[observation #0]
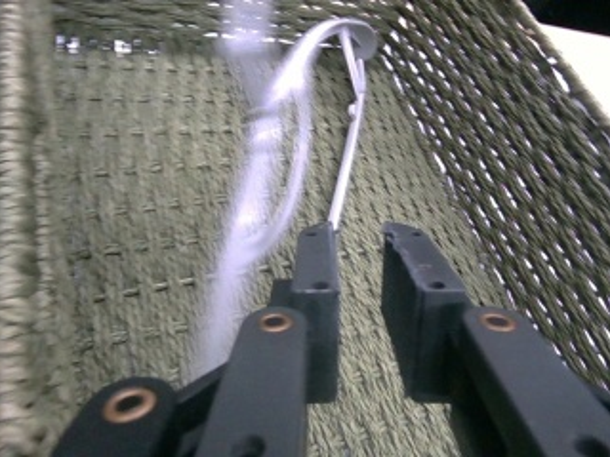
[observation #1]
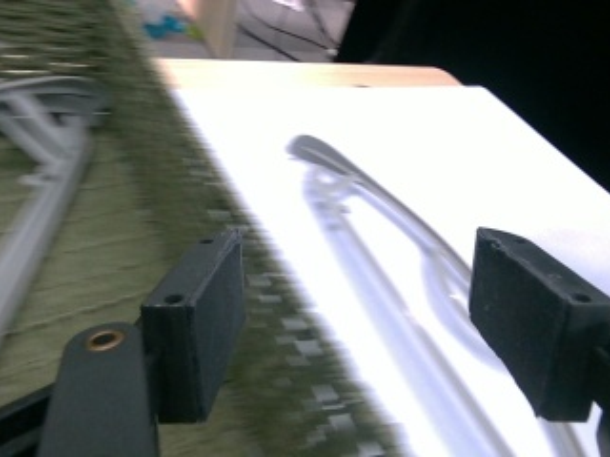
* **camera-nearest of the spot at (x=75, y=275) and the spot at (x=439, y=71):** spot at (x=75, y=275)
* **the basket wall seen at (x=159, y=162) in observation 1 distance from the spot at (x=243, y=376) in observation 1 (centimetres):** 13.5
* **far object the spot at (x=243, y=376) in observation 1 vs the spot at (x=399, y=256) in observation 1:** spot at (x=399, y=256) in observation 1
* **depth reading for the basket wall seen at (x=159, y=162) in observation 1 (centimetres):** 25.5
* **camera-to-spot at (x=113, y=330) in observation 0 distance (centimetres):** 19.5
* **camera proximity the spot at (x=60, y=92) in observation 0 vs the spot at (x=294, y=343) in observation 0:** spot at (x=294, y=343) in observation 0
